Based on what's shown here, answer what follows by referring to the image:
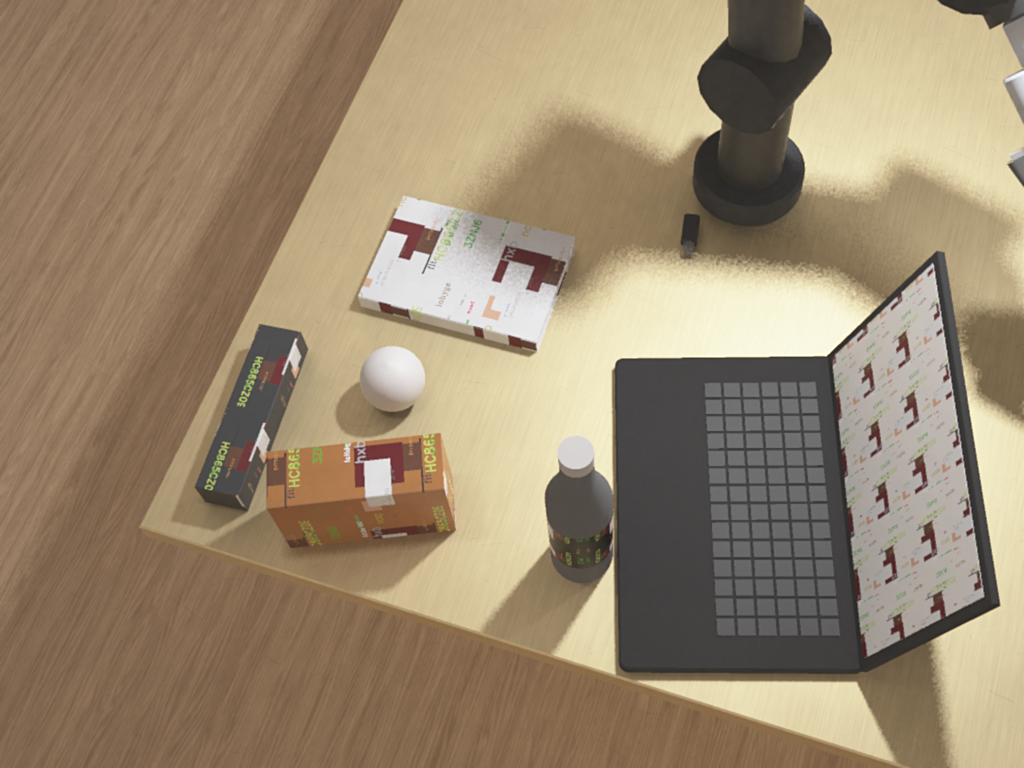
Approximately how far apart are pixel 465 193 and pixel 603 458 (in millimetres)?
365

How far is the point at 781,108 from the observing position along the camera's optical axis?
4.051ft

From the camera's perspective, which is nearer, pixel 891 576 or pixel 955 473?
pixel 955 473

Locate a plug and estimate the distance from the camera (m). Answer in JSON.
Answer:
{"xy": [690, 234], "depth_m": 1.397}

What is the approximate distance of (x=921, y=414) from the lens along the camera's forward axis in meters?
1.128

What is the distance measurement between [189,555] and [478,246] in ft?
3.058

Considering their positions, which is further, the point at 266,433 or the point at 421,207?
the point at 421,207

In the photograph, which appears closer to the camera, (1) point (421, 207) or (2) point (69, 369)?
(1) point (421, 207)

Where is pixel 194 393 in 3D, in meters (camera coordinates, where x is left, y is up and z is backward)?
(0.546, -0.016, -2.214)

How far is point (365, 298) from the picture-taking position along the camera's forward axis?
1.378m

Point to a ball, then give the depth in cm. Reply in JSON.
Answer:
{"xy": [392, 378], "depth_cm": 128.0}

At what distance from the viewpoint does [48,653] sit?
2.011 metres

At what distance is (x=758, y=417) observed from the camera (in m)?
1.287

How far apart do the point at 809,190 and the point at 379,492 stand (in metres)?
0.603

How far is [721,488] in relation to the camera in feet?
4.113

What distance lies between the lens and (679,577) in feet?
3.986

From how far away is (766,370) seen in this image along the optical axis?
1.312 meters

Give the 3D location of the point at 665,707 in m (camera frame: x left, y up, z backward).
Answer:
(-0.227, -0.479, -1.906)

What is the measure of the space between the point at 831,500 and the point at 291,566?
52.8 cm
